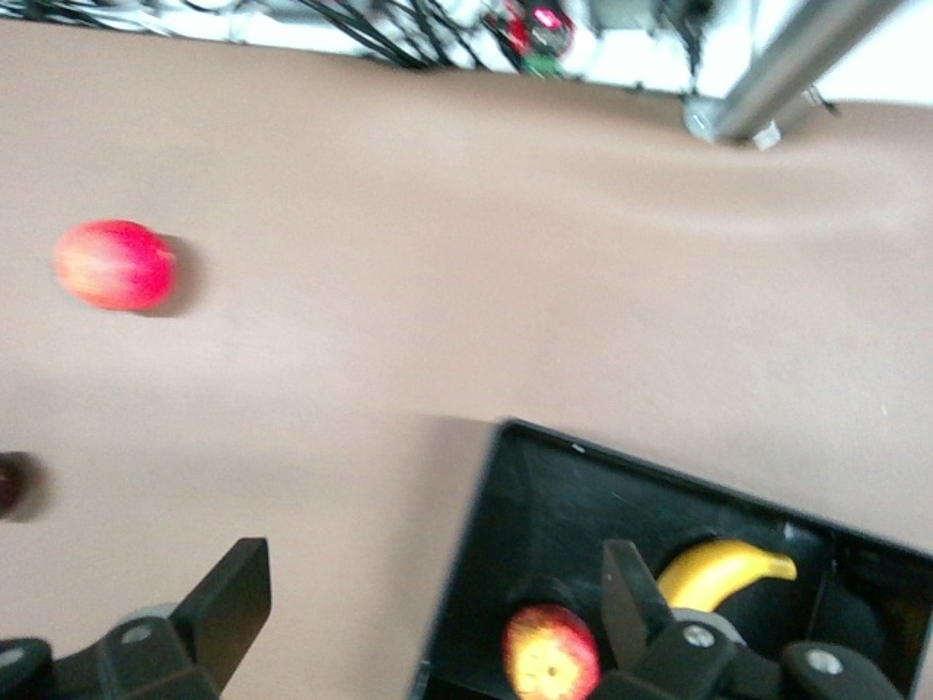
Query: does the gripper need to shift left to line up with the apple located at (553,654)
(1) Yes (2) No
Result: 2
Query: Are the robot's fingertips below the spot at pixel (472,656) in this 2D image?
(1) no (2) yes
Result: 1
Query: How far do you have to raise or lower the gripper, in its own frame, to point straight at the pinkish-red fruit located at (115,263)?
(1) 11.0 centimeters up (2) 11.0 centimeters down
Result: 1
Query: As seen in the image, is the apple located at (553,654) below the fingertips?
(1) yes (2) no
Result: 1
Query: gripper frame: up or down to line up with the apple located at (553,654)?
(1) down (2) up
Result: 1
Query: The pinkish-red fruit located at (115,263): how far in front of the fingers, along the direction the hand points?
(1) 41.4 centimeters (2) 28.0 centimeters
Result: 2
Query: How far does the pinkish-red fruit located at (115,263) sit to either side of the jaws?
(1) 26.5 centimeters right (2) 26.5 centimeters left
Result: 2
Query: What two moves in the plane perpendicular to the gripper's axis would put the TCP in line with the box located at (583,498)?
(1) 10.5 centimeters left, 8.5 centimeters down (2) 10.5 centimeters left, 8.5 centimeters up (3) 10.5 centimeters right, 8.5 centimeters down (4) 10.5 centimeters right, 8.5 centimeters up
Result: 3
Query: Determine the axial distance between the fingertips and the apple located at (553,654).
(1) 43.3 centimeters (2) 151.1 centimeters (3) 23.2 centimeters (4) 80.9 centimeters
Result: 3
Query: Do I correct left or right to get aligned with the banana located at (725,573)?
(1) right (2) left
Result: 1
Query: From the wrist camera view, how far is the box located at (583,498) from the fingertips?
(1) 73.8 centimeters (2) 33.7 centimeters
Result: 2
